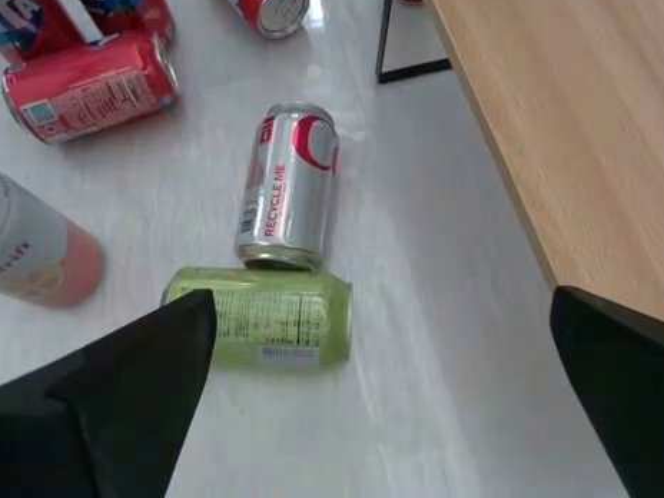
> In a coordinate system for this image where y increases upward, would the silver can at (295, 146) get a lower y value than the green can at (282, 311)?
no
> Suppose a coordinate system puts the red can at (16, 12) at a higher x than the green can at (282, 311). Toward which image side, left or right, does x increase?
left
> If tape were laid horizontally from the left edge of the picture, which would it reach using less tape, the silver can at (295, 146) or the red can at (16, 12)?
the red can
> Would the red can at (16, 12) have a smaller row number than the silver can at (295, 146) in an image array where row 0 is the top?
yes
